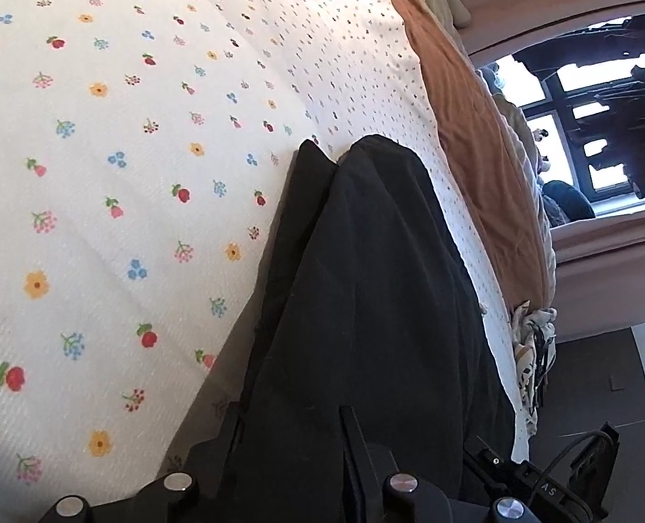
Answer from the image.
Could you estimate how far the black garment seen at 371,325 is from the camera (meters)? 0.170 meters
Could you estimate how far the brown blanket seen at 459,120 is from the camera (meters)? 0.662 meters
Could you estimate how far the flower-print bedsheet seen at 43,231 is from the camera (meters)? 0.074 meters
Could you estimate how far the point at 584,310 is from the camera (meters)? 1.603 meters
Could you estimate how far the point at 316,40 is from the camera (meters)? 0.330 meters
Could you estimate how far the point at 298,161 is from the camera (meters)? 0.193 meters
